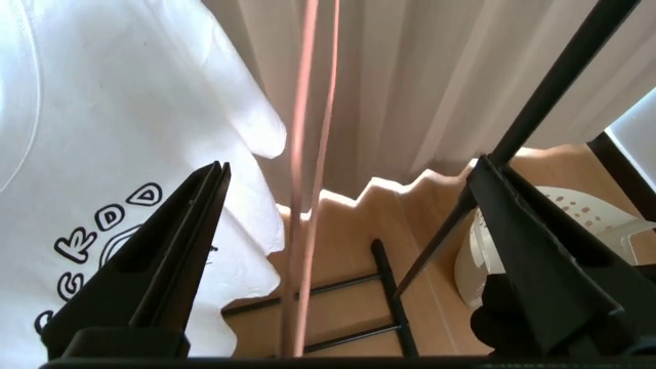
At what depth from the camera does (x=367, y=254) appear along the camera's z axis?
1.160 m

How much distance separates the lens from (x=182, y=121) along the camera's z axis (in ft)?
1.161

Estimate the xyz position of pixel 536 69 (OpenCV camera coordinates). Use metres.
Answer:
(0.544, -0.294, 0.853)

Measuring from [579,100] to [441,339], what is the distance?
858mm

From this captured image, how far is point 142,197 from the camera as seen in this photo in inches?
13.72

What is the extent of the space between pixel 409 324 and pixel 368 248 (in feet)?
0.895

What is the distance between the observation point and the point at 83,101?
257 millimetres

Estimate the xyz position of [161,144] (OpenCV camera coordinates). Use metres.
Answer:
(-0.165, -0.041, 0.340)

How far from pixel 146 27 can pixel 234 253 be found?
1.274ft

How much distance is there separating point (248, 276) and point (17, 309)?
0.435m

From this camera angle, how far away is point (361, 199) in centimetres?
126.6

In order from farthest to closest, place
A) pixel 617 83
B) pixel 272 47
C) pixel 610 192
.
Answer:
1. pixel 610 192
2. pixel 617 83
3. pixel 272 47

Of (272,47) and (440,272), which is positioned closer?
(272,47)

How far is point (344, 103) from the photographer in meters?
0.830

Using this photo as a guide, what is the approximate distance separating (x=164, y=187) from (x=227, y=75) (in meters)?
0.141

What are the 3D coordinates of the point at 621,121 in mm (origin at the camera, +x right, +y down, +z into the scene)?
(1069, -225, 1196)

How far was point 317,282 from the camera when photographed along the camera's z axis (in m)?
1.112

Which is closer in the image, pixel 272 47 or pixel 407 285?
pixel 272 47

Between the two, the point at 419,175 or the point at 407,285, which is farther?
the point at 419,175

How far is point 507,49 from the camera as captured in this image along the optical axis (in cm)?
76.9

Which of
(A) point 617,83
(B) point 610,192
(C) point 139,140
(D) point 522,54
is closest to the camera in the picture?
(C) point 139,140

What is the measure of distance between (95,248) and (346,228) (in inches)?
37.07

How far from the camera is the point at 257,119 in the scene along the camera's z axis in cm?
44.7
